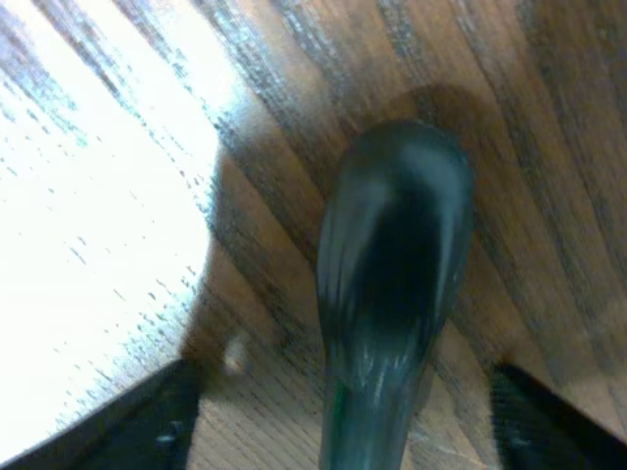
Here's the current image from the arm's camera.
the spot at pixel <244, 200> depth from viewpoint:
8 centimeters
camera depth of the spot at pixel <547, 63>:
6 centimeters
the spot at pixel <212, 315> depth from viewpoint:
9 centimeters
Euclidean the spot at pixel <212, 315>–the spot at pixel <255, 34>:
6 centimeters
spatial distance the spot at pixel <314, 418> to the spot at pixel <547, 63>:
9 centimeters
